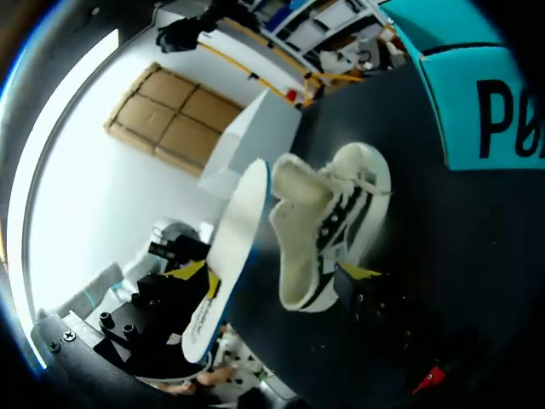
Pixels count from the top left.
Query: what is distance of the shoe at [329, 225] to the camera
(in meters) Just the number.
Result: 0.18
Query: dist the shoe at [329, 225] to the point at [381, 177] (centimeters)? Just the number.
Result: 10
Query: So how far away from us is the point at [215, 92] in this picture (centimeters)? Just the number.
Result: 145
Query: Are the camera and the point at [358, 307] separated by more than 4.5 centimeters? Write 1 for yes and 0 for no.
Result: 1
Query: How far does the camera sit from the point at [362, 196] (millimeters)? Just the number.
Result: 193
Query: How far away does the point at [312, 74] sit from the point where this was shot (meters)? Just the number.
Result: 1.67
